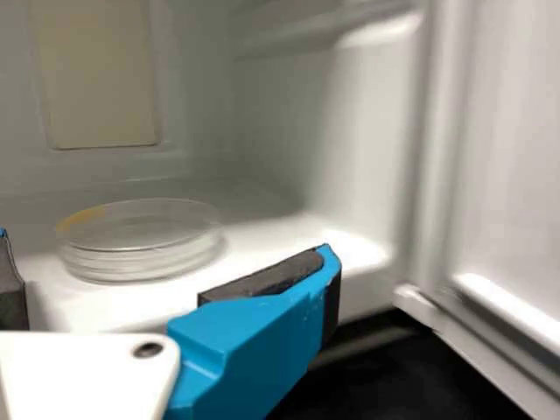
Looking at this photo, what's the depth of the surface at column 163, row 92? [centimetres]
Close to 41.1 cm.
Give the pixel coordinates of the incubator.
column 351, row 132
